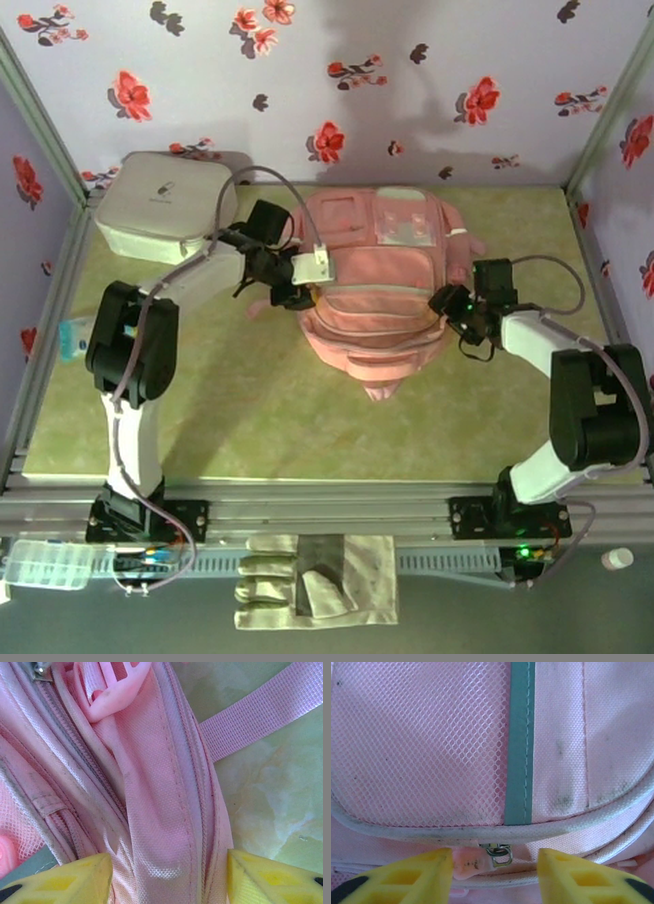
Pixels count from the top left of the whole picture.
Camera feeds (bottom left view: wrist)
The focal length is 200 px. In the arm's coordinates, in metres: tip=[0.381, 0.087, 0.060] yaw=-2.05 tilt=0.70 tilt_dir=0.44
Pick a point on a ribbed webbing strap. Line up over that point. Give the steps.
Ribbed webbing strap: pixel (263, 710)
Going straight down, the gripper lands at: (166, 860)
Offset right in the picture ≈ 0.036 m
Offset up in the picture ≈ 0.075 m
Picture right, in the arm's axes = (cos(yaw), sin(yaw)) = (cos(-2.05), sin(-2.05)) = (-0.461, -0.887)
Picture up, in the arm's axes = (-sin(yaw), cos(yaw)) = (0.887, -0.461)
Move = offset right × picture right + offset up × picture up = 0.036 × (-0.461, -0.887) + 0.075 × (0.887, -0.461) = (0.050, -0.067) m
New position = tip + move = (0.381, 0.087) + (0.050, -0.067) = (0.431, 0.020) m
Distance to move = √(0.050² + (-0.067)²) = 0.084 m
Lined up to begin with (within 0.02 m)? 0.084 ≥ 0.02, so no
